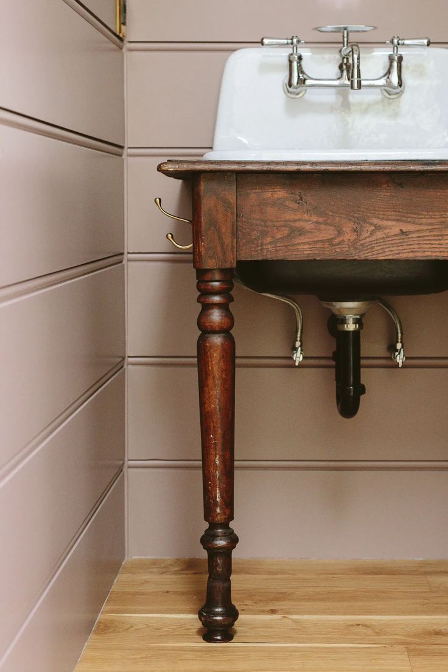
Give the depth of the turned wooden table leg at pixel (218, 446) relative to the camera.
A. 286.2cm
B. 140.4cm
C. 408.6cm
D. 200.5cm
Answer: D
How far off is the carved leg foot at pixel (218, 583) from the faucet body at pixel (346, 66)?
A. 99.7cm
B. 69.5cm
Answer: A
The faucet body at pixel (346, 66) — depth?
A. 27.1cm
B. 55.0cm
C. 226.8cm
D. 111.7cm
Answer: C
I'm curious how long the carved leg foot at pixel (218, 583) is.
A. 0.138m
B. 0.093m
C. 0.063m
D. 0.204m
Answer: D
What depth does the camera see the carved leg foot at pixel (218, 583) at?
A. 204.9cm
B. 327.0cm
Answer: A
